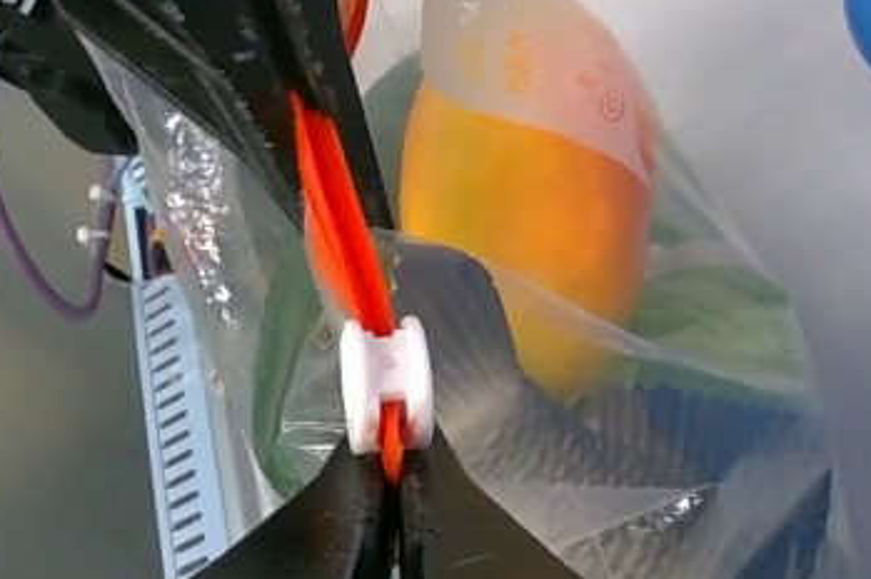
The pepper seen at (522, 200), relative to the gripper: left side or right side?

For the pepper seen at (522, 200), it's right.

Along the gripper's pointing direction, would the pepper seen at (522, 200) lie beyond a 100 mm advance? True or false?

false

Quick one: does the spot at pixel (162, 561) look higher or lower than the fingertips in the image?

The spot at pixel (162, 561) is lower in the image.

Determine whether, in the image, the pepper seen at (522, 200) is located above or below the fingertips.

In the image, the pepper seen at (522, 200) is above the fingertips.

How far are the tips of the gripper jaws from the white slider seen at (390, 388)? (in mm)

It measures 21 mm.

